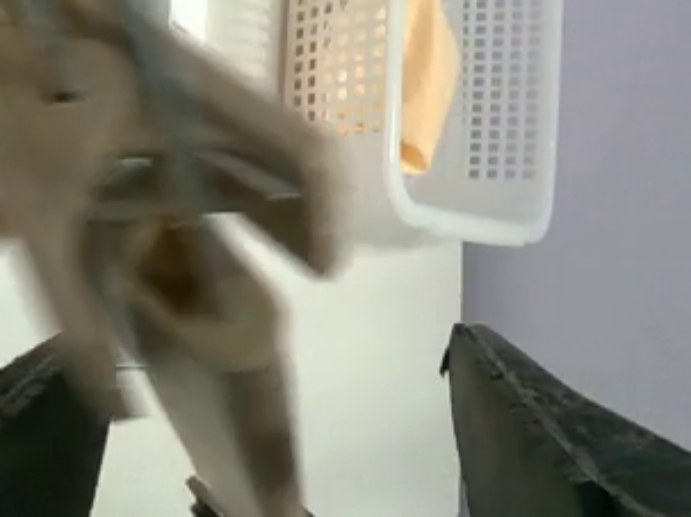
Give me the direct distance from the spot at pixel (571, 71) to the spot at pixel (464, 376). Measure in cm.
about 72.0 cm
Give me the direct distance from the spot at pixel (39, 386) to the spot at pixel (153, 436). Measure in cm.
about 37.8 cm
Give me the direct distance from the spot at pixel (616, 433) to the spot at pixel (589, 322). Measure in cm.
about 73.8 cm
